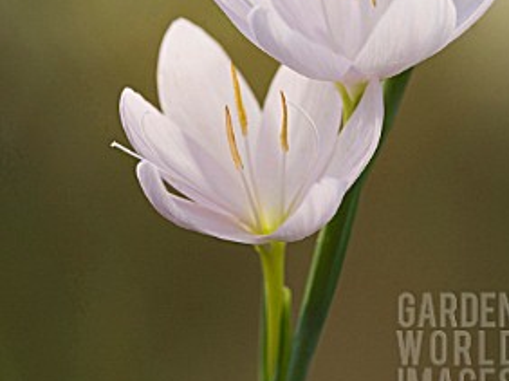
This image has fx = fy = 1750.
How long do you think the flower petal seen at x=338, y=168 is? approximately 28 millimetres
